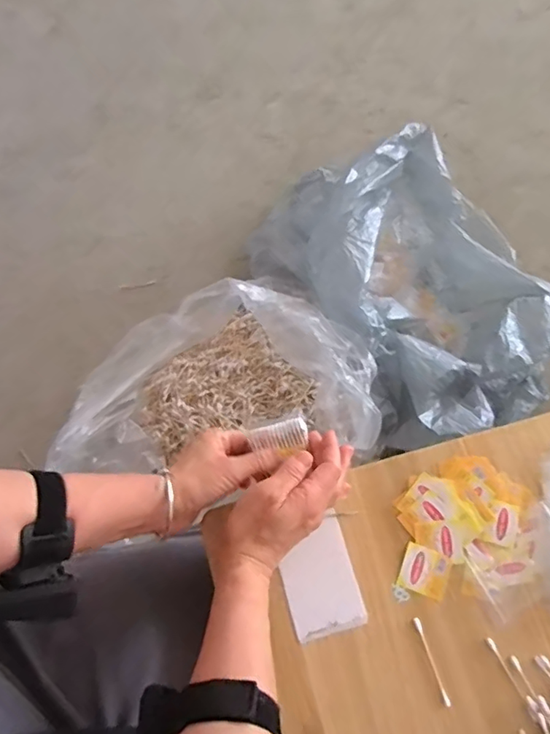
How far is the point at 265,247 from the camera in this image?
3.362ft

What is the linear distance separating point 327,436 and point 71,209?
93.5cm

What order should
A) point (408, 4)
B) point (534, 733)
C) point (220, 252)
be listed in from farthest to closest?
point (408, 4) → point (220, 252) → point (534, 733)

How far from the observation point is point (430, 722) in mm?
427

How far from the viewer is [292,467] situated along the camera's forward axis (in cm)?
42.5

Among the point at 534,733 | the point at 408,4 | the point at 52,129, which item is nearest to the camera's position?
the point at 534,733

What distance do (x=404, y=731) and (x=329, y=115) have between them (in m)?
1.196

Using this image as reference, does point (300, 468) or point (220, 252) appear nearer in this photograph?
point (300, 468)

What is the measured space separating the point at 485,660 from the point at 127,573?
31.6cm

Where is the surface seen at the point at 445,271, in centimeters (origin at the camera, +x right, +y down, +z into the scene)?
(33.4, -18.7, 102.6)

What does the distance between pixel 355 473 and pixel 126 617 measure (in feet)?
0.772

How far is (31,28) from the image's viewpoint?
4.289 feet

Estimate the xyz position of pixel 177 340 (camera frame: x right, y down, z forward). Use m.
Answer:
(-0.170, -0.047, 0.914)

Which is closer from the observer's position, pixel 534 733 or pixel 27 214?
pixel 534 733

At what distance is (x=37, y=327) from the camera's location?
106.1 cm

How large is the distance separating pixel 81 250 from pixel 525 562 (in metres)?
0.991

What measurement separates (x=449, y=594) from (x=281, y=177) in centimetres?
99.5

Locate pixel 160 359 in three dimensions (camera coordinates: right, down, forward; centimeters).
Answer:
(-20.1, -1.3, 91.7)

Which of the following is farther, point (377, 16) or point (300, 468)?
point (377, 16)

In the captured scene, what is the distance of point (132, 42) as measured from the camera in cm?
134.1

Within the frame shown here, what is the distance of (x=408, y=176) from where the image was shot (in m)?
1.066

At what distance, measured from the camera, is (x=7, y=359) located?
1.036 m

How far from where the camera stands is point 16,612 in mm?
373
